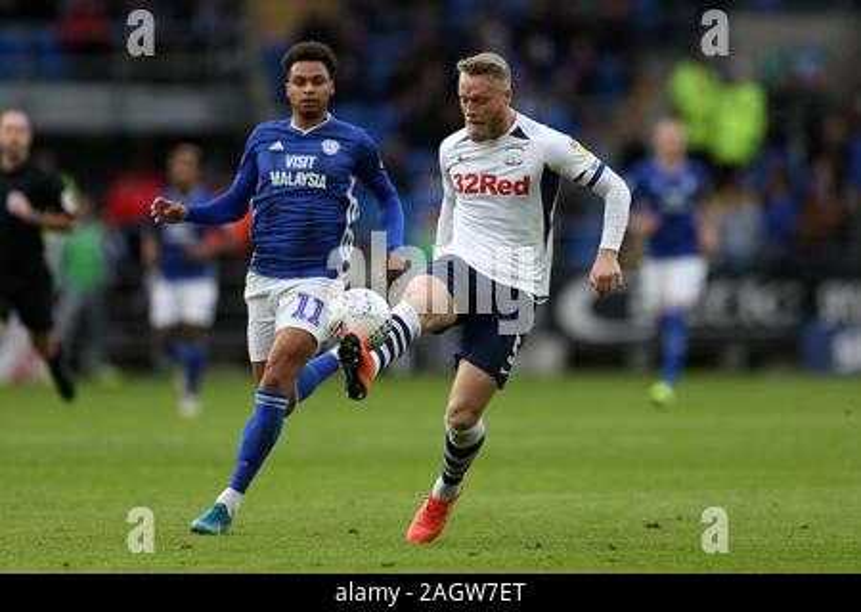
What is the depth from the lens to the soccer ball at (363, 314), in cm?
978.9
